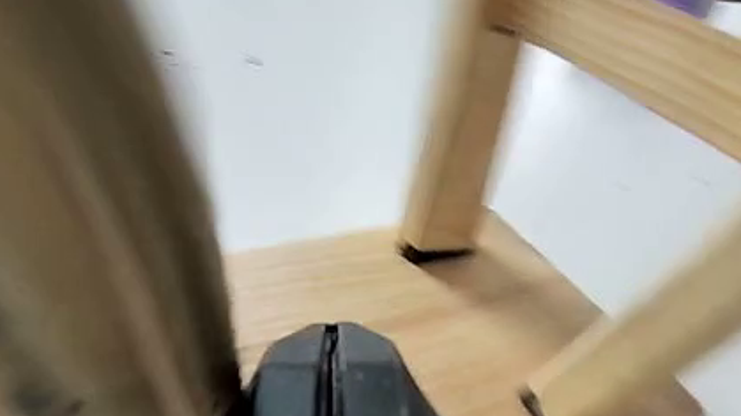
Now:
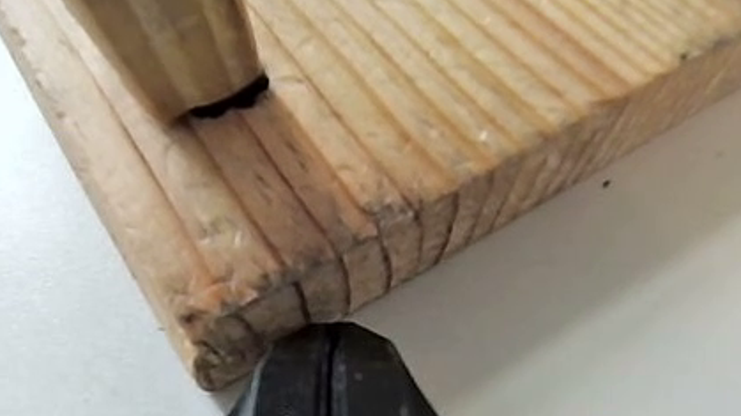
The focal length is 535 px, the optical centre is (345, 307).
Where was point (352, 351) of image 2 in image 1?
on the gripper
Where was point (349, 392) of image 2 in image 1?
on the gripper
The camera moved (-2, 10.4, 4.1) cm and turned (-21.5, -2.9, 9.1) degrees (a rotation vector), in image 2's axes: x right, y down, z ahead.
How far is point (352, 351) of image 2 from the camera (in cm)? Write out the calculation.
Match in image 1: it moves with the camera, so can't triangulate
Estimated depth ~ 7.7 cm
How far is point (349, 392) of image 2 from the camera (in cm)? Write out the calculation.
Match in image 1: it moves with the camera, so can't triangulate
Estimated depth ~ 7.0 cm
